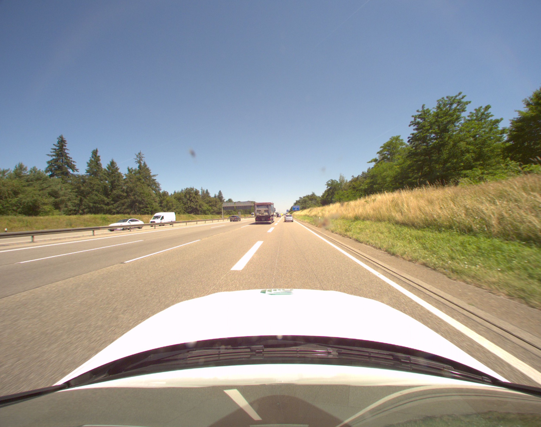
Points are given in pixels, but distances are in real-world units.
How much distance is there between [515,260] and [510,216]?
2110mm

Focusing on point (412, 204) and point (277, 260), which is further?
point (412, 204)

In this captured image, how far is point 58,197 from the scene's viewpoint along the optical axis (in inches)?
2100

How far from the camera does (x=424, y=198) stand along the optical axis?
10.1 metres

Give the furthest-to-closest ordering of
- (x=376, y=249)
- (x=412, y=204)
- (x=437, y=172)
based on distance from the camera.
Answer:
(x=437, y=172)
(x=412, y=204)
(x=376, y=249)

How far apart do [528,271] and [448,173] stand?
27705 millimetres

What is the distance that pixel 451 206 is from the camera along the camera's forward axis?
756 cm

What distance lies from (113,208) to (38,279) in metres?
76.0

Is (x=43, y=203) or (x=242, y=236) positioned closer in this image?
(x=242, y=236)

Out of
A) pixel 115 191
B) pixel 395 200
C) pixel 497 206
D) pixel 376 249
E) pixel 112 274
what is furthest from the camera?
pixel 115 191

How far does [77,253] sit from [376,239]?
42.5ft

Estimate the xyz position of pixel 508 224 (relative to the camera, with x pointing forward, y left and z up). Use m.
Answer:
(5.48, -6.36, -0.33)

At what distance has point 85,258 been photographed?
24.7 ft

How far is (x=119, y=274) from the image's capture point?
5.30 metres

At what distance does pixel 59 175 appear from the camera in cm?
7532

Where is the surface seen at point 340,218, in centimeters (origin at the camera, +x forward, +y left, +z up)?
(2111, -692, -65)

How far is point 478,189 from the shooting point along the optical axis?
25.1 ft

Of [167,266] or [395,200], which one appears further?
[395,200]

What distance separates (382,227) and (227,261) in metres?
8.62

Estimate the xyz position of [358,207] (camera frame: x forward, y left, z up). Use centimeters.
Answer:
(1815, -758, 41)

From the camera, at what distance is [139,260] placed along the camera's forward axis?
22.9 ft

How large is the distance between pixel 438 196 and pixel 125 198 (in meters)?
82.3

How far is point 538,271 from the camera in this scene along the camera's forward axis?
12.2ft
